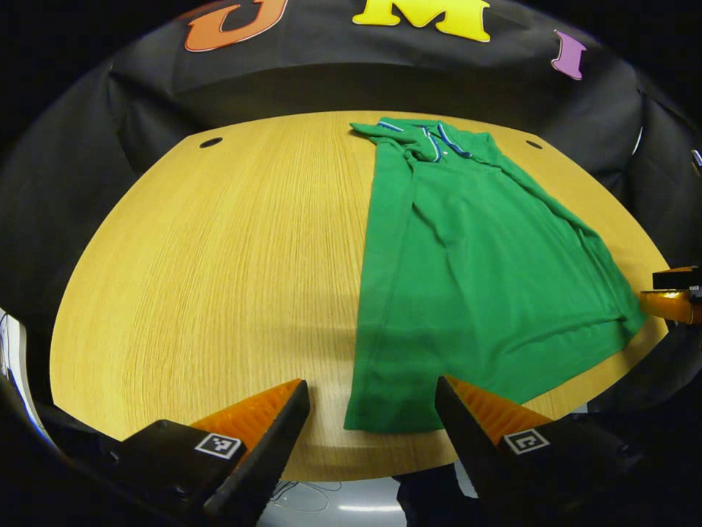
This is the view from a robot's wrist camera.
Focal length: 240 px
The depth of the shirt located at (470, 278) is 7.2 in.
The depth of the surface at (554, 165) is 13.1 in.
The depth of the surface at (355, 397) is 5.2 in.
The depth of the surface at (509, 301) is 6.7 in.
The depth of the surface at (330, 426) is 4.8 in.
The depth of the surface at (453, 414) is 3.5 in.
